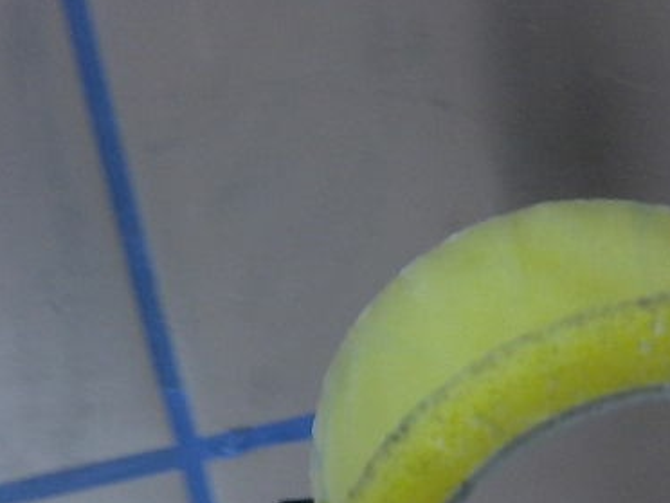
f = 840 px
The point at (490, 256) has a depth from the camera of 14.2 cm.
The distance between the lens and the point at (222, 406) is 33.7 cm.
From where the picture was taken, the point at (618, 383) is about 12.2 cm away.
The distance between the lens and the point at (443, 152) is 33.5 cm.
By my estimate, the point at (99, 148) is 32.3 cm from the camera.
In this image, the depth of the point at (476, 393) is roughly 12.1 cm.
